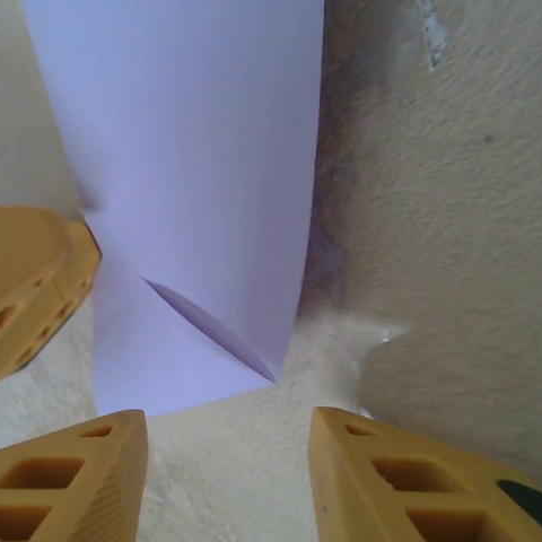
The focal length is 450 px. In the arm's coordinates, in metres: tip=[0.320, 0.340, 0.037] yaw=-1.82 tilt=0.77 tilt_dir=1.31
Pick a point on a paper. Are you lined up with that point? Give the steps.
Paper: pixel (197, 148)
Where the gripper would land if lowered straight down: (295, 377)
Error right in the picture ~ -0.029 m
Error up in the picture ~ 0.053 m
Picture right, in the arm's axes = (cos(yaw), sin(yaw)) = (cos(-1.82), sin(-1.82)) = (-0.247, -0.969)
Picture up, in the arm's axes = (-sin(yaw), cos(yaw)) = (0.969, -0.247)
Move = error right * picture right + error up * picture up = -0.029 * (-0.247, -0.969) + 0.053 * (0.969, -0.247) = (0.059, 0.015) m
New position = tip + move = (0.320, 0.340) + (0.059, 0.015) = (0.379, 0.355) m
Distance to move = sqrt(0.059**2 + 0.015**2) = 0.061 m
Lined up (within 0.02 m)? 0.061 >= 0.02, so no
